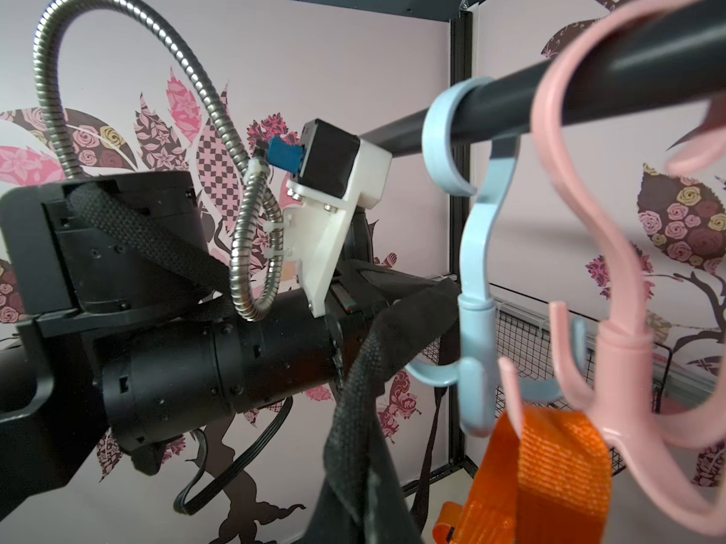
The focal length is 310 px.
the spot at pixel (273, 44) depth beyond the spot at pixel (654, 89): 15.9 inches
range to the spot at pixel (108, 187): 4.6 inches
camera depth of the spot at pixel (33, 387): 5.4 inches
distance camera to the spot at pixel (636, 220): 15.8 inches
